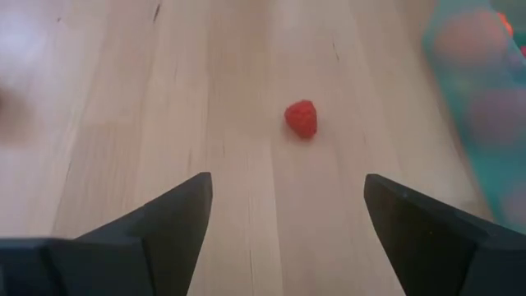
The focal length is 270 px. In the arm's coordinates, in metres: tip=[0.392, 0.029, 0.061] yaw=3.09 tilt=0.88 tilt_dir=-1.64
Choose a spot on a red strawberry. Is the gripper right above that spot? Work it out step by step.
Red strawberry: at (300, 112)
Spot straight below the gripper: (275, 231)
Error right in the image ≈ 0.018 m
Error up in the image ≈ 0.077 m
Image right, in the arm's axes = (cos(yaw), sin(yaw)) = (cos(3.09), sin(3.09)) = (-0.999, 0.052)
Image up, in the arm's axes = (-sin(yaw), cos(yaw)) = (-0.052, -0.999)
Move = error right · image right + error up · image up = 0.018 · (-0.999, 0.052) + 0.077 · (-0.052, -0.999) = (-0.022, -0.076) m
New position = tip + move = (0.392, 0.029) + (-0.022, -0.076) = (0.370, -0.047) m
Length of the move = √((-0.022)² + (-0.076)²) = 0.079 m
Lined up (within 0.02 m)? 0.079 ≥ 0.02, so no
